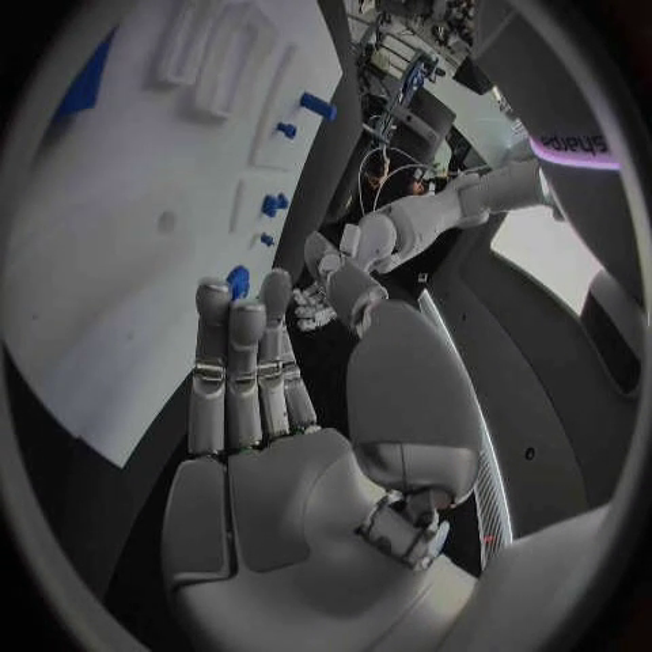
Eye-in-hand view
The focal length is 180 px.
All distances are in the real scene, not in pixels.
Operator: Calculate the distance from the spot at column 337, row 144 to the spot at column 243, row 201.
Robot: approximately 319mm
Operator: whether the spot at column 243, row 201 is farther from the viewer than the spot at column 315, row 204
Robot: no
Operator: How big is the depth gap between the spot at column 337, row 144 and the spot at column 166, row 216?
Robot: approximately 259mm
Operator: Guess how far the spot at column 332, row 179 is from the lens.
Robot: approximately 482mm
